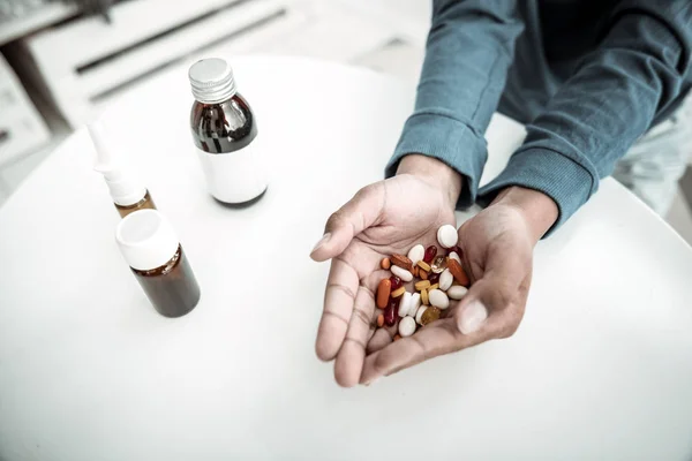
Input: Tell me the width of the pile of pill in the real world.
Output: ~0.054 m
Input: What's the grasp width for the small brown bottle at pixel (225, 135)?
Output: ~0.044 m
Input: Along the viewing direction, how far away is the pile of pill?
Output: ~0.498 m
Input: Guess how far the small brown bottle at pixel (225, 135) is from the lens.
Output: ~0.487 m
